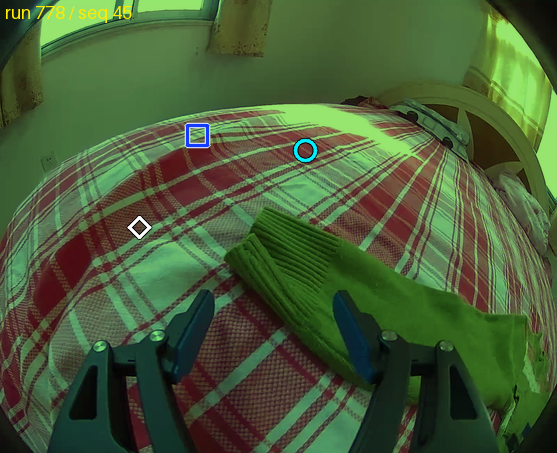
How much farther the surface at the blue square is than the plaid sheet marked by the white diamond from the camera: 10.3 centimeters.
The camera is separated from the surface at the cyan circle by 27.9 centimeters.
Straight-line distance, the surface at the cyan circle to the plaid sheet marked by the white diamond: 23.2 centimeters.
